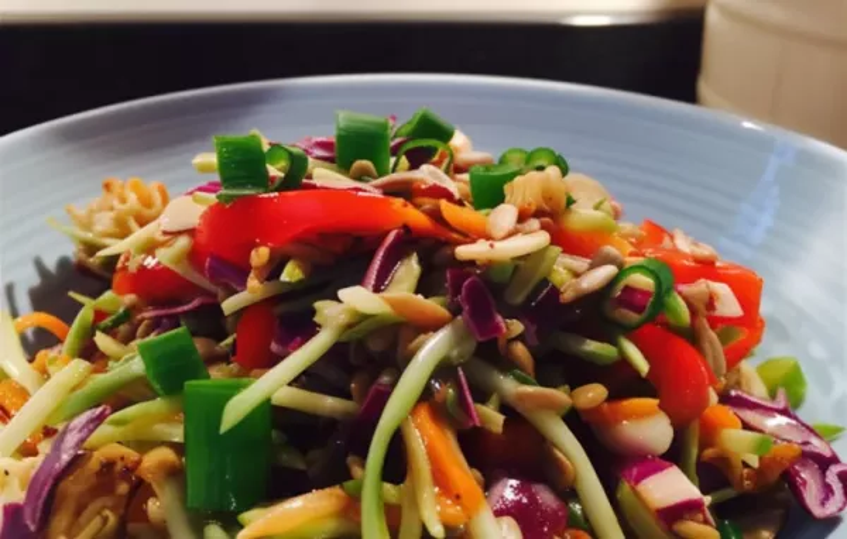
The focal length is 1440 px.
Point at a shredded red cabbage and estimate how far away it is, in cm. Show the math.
Pixel: (58, 463)
Opposite edges: (4, 527), (98, 407)
Span in the image = sqrt((98 - 4)^2 + (527 - 407)^2) = 152 px
True span: about 2.4 cm
Depth = focal length * true span / span in the image = 1440 * 2.4 / 152 = 22.7 cm
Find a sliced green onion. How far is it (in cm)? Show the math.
Pixel: (225, 452)
Opposite edges: (216, 380), (232, 510)
Span in the image = sqrt((232 - 216)^2 + (510 - 380)^2) = 131 px
True span: about 2.1 cm
Depth = focal length * true span / span in the image = 1440 * 2.1 / 131 = 23.1 cm
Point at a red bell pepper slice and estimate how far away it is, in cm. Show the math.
Pixel: (304, 220)
Opposite edges: (196, 229), (462, 237)
Span in the image = sqrt((462 - 196)^2 + (237 - 229)^2) = 266 px
True span: about 4.5 cm
Depth = focal length * true span / span in the image = 1440 * 4.5 / 266 = 24.4 cm
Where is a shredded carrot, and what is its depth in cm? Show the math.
Pixel: (448, 460)
Opposite edges: (418, 405), (475, 514)
Span in the image = sqrt((475 - 418)^2 + (514 - 405)^2) = 123 px
True span: about 1.9 cm
Depth = focal length * true span / span in the image = 1440 * 1.9 / 123 = 22.2 cm
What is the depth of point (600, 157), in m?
0.342
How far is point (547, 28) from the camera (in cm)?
39.1
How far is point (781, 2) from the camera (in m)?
0.333
